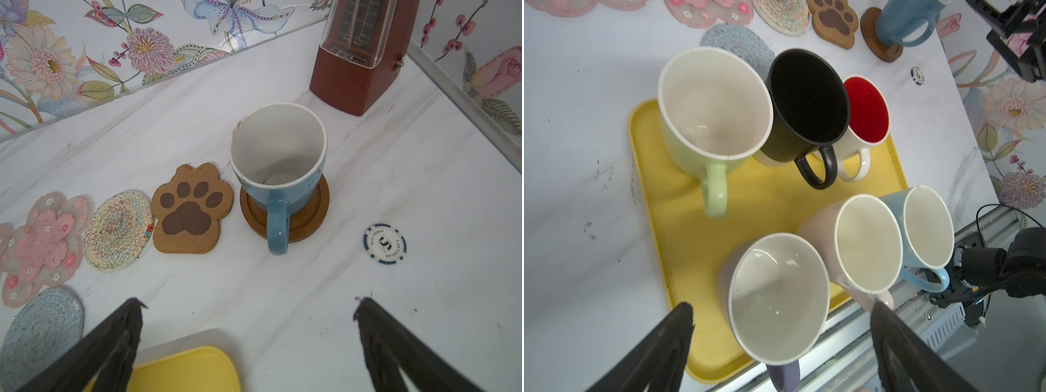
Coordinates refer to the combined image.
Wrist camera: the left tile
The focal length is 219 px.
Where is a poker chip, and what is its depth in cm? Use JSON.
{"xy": [385, 243], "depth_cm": 23.3}
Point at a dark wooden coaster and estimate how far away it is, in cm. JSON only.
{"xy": [306, 220], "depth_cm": 25.3}
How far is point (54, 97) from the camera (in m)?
0.460
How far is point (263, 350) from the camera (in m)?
0.216
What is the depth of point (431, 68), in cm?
38.3
